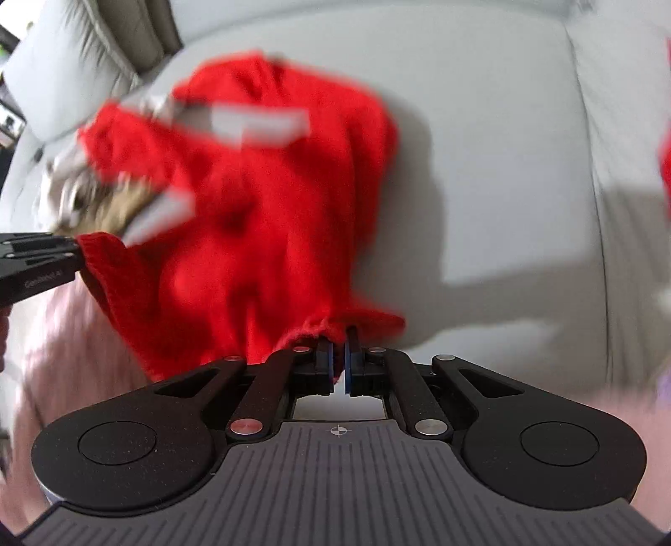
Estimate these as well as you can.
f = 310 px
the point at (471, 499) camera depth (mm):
38
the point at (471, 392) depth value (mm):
67
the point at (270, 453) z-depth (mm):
49
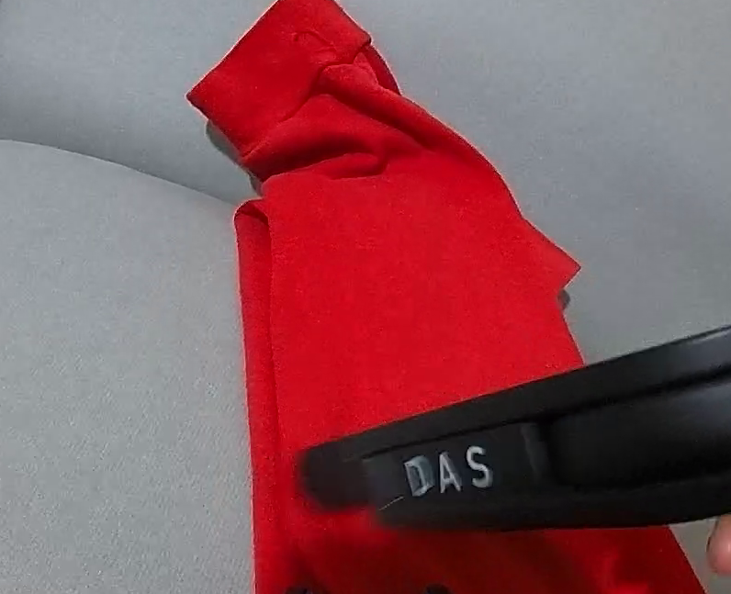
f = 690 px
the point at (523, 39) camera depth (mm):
348
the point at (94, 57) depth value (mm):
357
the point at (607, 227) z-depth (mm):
391
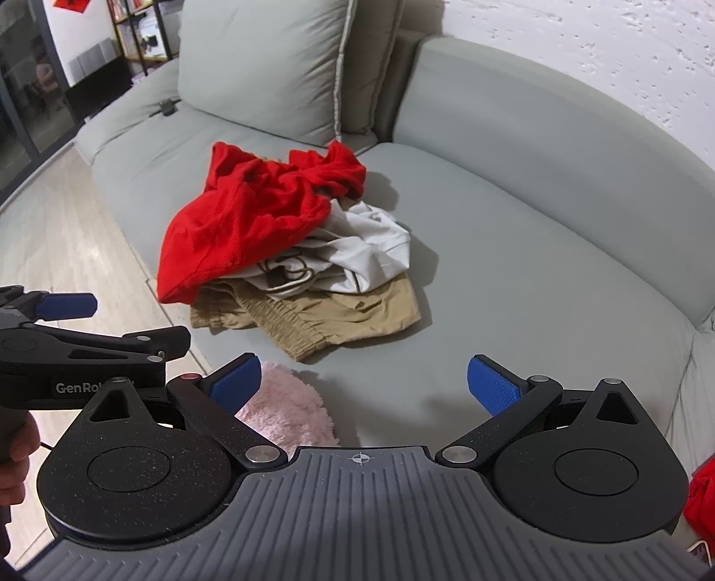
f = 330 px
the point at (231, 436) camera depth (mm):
63
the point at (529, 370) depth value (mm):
427
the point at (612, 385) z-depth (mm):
78
